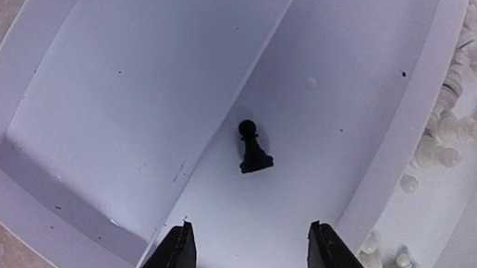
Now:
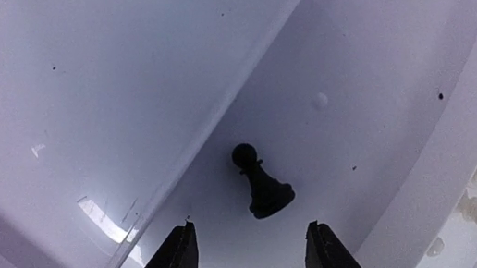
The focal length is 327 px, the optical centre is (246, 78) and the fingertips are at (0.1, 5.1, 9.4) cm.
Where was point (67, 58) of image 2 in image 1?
[128, 64]
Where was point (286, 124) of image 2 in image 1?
[285, 100]
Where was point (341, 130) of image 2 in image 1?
[328, 102]
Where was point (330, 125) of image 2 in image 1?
[319, 99]
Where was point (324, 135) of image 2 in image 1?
[314, 106]
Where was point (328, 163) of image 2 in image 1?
[319, 127]
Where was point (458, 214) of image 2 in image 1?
[427, 161]
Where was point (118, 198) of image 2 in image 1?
[170, 163]
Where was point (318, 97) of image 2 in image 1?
[308, 80]
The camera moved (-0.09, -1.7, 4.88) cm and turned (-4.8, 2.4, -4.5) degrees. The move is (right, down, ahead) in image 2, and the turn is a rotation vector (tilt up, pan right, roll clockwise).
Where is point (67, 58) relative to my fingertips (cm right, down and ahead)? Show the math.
Match in image 1: (128, 64)
Lens distortion: too large to triangulate
Estimated depth ≈ 10.2 cm
Right of the camera ≈ -6.3 cm
Down from the camera ≈ -0.7 cm
Offset = (right, down, depth) - fingertips = (-6.3, -0.7, 10.2) - (0.1, 5.1, 9.4) = (-6.4, -5.8, 0.8) cm
Between the fingers? no
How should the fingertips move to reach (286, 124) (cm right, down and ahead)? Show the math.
Match in image 1: (285, 100)
Lens distortion: small
Corrected for the turn = (285, 100) rotated by (4.8, -2.4, 4.5) degrees = (270, 75)
Disparity in y = 75 - 124 = -49 px
Pixels from centre = 75 - 78 = -3 px
Depth = (focal length × move down - pixels from centre × move ahead) / disparity = (327 × (-1.7) - (-3) × 4.88) / (-49) = (-555.9 - (-14.64)) / (-49) = -541.26 / (-49) = 11.0 cm
Right of the camera = (x - centre x) × depth / focal length = (286 - 246) × 11.0 / 327 = 1.3 cm
Down from the camera = (y - centre y) × depth / focal length = (124 - 78) × 11.0 / 327 = 1.5 cm
Offset = (right, down, depth) - fingertips = (1.3, 1.5, 11.0) - (0.1, 5.1, 9.4) = (1.2, -3.6, 1.6) cm
Between the fingers? no
